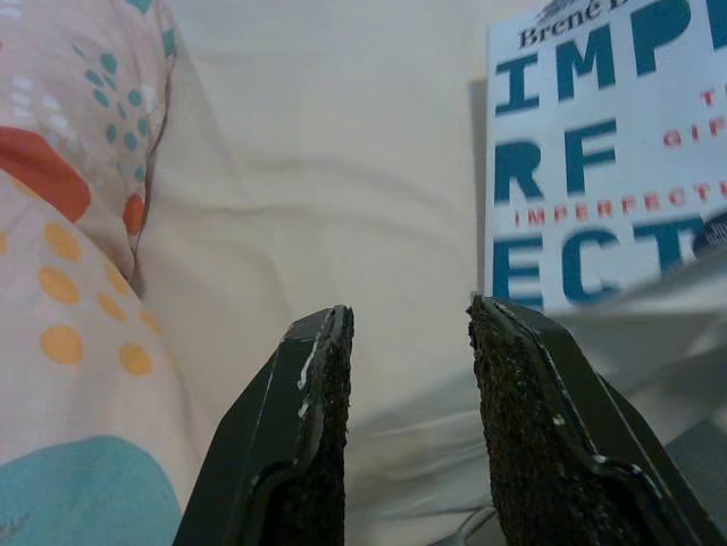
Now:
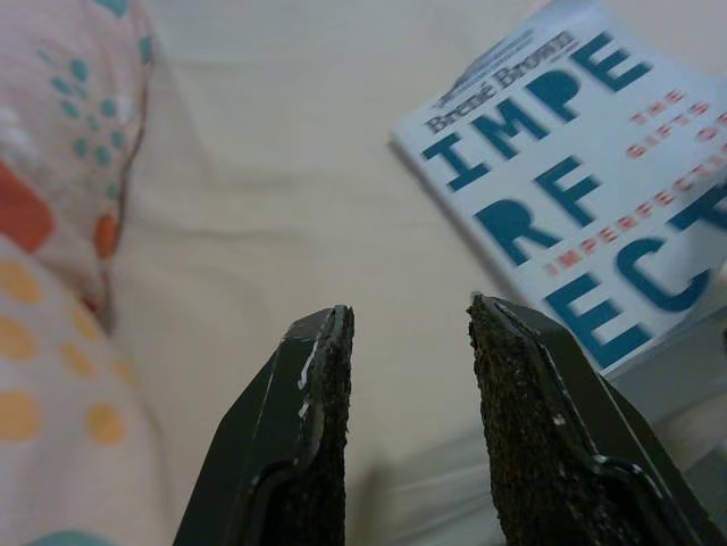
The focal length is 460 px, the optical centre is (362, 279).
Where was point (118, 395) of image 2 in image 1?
[148, 342]
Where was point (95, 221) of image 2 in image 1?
[125, 200]
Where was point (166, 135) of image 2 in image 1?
[188, 122]
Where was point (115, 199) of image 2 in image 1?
[142, 181]
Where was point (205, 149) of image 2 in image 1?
[223, 134]
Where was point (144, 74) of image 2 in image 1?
[167, 65]
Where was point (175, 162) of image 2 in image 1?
[196, 146]
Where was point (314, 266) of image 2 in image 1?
[321, 239]
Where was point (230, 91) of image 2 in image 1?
[246, 80]
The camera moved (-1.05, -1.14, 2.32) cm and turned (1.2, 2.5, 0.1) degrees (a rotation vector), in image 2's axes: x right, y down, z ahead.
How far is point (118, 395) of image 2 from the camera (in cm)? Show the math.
In image 1: (148, 342)
Lens distortion: small
Corrected for the turn = (148, 342) rotated by (-1.2, -2.5, -0.1) degrees = (122, 354)
Disparity in y = 354 − 395 = -41 px
Pixels from centre = 354 − 279 = 75 px
Depth = (focal length × move down − pixels from centre × move ahead) / disparity = (460 × (-1.14) − 75 × 2.32) / (-41) = (-524.4 − 174) / (-41) = -698.4 / (-41) = 17.0 cm
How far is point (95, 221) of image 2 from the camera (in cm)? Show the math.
In image 1: (125, 200)
Lens distortion: small
Corrected for the turn = (125, 200) rotated by (-1.2, -2.5, -0.1) degrees = (100, 209)
Disparity in y = 209 − 221 = -12 px
Pixels from centre = 209 − 279 = -70 px
Depth = (focal length × move down − pixels from centre × move ahead) / disparity = (460 × (-1.14) − (-70) × 2.32) / (-12) = (-524.4 − (-162.4)) / (-12) = -362 / (-12) = 30.2 cm
